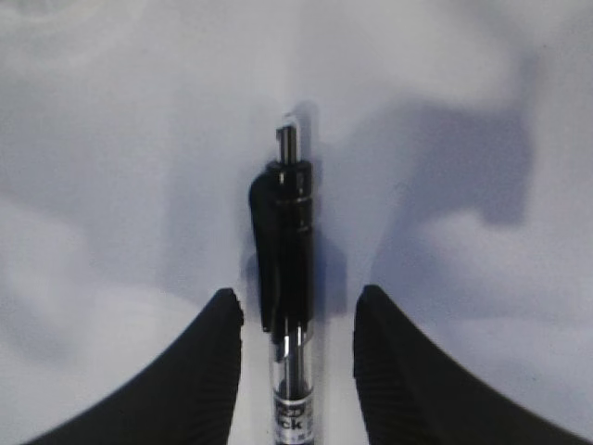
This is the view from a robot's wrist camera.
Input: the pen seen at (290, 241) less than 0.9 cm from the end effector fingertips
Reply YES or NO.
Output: NO
